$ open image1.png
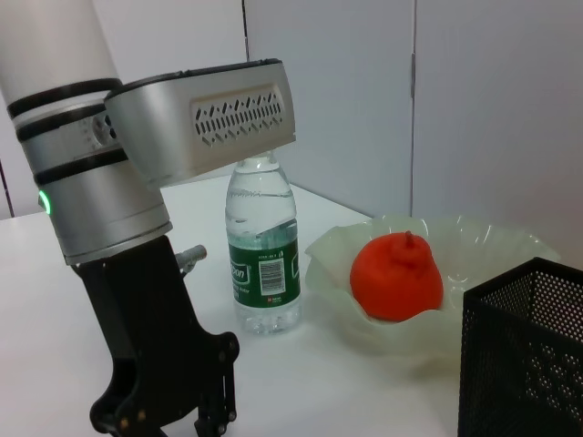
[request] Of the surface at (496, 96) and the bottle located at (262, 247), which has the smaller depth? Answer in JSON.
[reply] {"result": "bottle located at (262, 247)"}
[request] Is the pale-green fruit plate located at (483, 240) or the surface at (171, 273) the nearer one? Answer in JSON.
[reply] {"result": "surface at (171, 273)"}
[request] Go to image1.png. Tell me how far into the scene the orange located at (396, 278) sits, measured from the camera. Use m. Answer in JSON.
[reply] {"result_m": 0.470}
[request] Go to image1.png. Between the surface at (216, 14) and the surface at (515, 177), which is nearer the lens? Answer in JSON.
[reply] {"result": "surface at (515, 177)"}
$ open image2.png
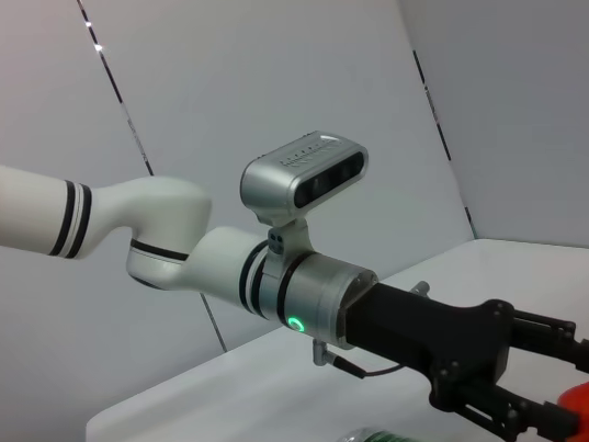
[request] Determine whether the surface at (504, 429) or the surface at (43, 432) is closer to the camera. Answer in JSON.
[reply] {"result": "surface at (504, 429)"}
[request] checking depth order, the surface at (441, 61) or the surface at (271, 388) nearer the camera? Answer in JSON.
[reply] {"result": "surface at (271, 388)"}
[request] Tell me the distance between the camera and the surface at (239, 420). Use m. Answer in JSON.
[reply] {"result_m": 0.657}
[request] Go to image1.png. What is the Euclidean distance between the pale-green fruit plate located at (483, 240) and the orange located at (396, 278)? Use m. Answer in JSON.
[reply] {"result_m": 0.126}
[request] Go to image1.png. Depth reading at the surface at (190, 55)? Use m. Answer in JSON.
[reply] {"result_m": 0.895}
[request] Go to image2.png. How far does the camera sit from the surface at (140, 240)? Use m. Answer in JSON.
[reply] {"result_m": 0.556}
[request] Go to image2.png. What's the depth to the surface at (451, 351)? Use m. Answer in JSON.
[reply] {"result_m": 0.395}
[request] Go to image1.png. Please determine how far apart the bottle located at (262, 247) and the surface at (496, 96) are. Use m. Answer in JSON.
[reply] {"result_m": 0.268}
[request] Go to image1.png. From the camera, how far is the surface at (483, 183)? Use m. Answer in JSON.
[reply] {"result_m": 0.564}
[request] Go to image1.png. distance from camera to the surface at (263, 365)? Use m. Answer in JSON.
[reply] {"result_m": 0.441}
